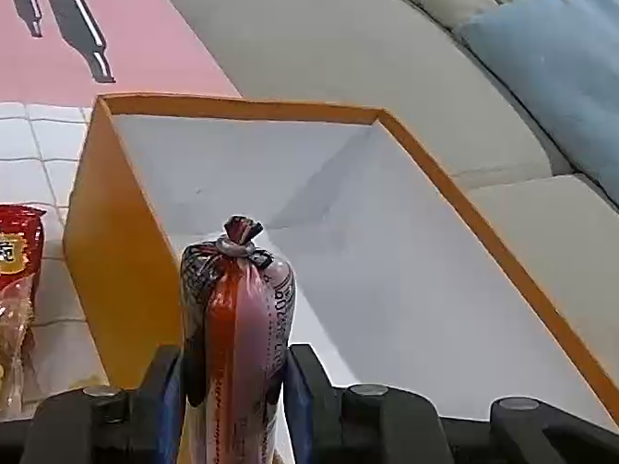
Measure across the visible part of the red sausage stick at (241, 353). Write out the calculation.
Real span ≈ 2.0 cm
Opposite edges: (182, 354), (286, 353)
Apparent span = √((286 - 182)² + (354 - 353)²) = 104 px
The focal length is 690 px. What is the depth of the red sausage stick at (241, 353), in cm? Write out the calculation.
Distance from the camera = focal length · real span / apparent span = 690 · 2.0 / 104 = 13.3 cm
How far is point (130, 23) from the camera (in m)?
0.686
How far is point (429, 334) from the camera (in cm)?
43.3
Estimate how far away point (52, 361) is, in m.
0.353
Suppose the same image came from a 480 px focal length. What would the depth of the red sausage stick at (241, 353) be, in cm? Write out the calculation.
Distance from the camera = focal length · real span / apparent span = 480 · 2.0 / 104 = 9.2 cm
